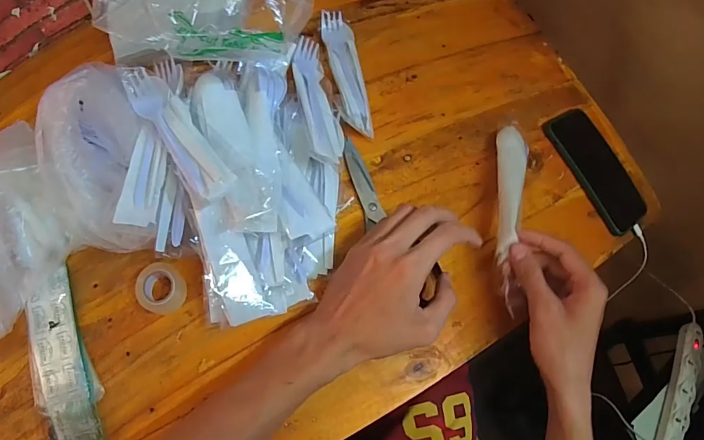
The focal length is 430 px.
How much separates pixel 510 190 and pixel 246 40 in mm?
268

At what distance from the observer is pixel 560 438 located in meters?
0.306

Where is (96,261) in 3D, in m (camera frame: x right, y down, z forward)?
(-0.244, 0.030, 0.362)

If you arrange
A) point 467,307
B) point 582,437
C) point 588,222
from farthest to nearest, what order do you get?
point 588,222 > point 467,307 > point 582,437

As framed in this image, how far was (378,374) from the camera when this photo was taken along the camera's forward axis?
0.359 meters

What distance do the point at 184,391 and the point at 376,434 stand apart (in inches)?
10.61

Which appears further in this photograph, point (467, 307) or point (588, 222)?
point (588, 222)

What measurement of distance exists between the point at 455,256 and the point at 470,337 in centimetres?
7.9

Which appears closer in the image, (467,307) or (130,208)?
(130,208)

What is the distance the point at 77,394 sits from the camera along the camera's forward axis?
30.8cm

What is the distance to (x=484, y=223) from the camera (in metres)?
0.424

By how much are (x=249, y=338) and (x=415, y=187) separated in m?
0.214

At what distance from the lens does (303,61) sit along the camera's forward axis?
0.432 meters

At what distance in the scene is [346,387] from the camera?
1.154ft

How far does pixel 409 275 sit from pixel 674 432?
21.78 inches

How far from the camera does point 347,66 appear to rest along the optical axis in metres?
0.448

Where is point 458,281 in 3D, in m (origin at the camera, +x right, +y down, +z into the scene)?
(0.101, 0.057, 0.398)

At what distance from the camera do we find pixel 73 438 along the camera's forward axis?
0.294 meters

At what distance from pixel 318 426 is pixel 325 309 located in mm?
103

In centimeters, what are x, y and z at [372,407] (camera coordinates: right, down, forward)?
(1.8, 16.2, 34.9)

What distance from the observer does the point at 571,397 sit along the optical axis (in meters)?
0.302

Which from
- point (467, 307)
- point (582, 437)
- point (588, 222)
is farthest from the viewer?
point (588, 222)

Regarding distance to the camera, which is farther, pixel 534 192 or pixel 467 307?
pixel 534 192
